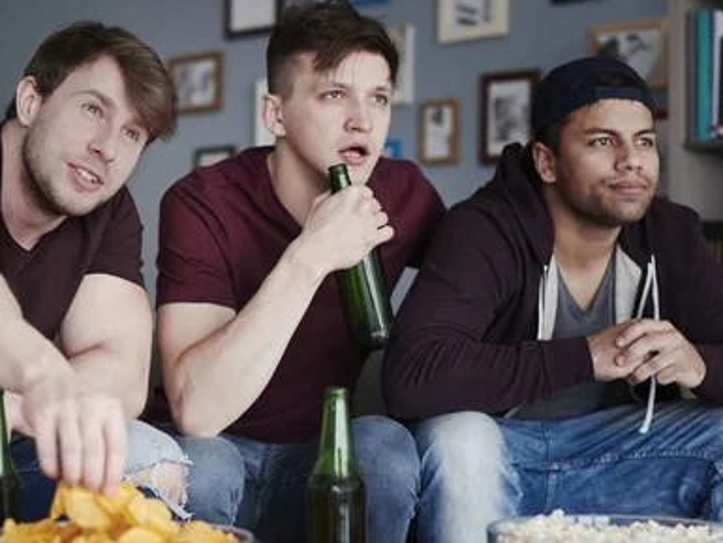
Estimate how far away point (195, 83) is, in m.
5.07
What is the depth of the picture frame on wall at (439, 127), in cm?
439.8
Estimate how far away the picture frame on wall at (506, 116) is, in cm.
423.4
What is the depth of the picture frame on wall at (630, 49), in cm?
391.8
